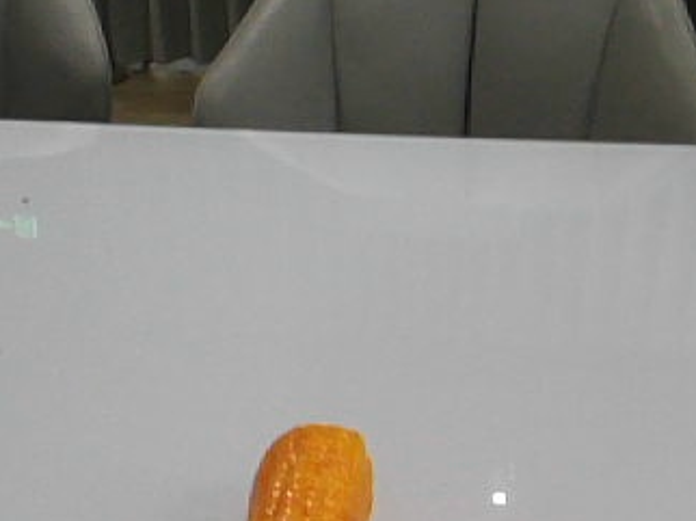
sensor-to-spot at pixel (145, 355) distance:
54.2 centimeters.
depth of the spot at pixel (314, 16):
102.5 centimeters.
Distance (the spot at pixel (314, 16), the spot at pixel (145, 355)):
56.2 centimeters.
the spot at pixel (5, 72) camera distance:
117.0 centimeters.
